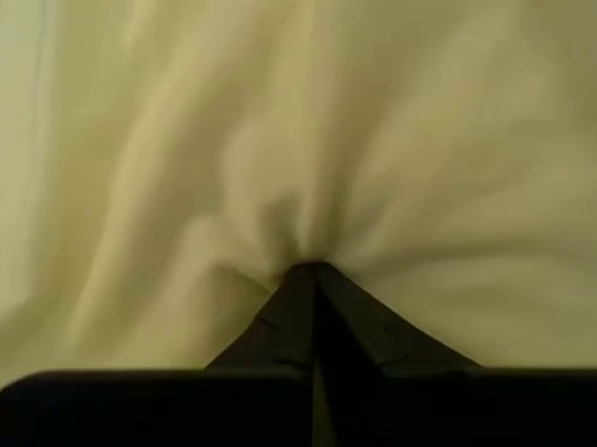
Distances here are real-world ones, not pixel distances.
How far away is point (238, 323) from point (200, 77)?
0.075 meters

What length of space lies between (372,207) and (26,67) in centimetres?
12.9

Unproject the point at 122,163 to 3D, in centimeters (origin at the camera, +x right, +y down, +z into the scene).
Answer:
(-5.7, -2.0, 12.8)

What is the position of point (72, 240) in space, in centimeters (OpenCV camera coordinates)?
(-7.5, 0.6, 12.9)

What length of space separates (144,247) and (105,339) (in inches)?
1.22

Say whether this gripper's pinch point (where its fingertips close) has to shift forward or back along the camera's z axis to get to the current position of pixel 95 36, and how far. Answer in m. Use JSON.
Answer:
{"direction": "forward", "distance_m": 0.025}

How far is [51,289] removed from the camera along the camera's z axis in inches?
5.01

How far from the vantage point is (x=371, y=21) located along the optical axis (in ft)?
0.393

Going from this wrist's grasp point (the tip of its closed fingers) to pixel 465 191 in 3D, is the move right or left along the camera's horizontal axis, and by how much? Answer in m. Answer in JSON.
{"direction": "right", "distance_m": 0.042}

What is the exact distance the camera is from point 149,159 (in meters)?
0.122

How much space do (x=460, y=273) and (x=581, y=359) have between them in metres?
0.035

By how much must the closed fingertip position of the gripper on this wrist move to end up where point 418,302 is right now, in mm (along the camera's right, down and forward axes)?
(29, 3, 3)

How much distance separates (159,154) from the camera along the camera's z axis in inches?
4.79

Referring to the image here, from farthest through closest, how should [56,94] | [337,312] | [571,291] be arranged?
1. [56,94]
2. [571,291]
3. [337,312]

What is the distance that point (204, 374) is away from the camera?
0.035m

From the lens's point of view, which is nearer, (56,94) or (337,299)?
(337,299)

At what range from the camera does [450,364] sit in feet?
0.195

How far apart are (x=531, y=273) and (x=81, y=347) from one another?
0.434ft

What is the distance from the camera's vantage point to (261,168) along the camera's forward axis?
119 millimetres

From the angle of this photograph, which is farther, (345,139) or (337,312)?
(345,139)

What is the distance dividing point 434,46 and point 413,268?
0.065m

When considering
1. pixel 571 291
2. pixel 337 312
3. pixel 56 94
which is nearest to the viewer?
pixel 337 312

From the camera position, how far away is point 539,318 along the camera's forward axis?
109mm

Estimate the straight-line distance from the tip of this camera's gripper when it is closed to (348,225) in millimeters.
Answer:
23

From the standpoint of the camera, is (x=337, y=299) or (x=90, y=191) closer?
(x=337, y=299)

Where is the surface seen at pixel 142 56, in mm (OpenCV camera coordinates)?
(-53, -56, 132)

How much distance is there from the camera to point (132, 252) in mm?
121
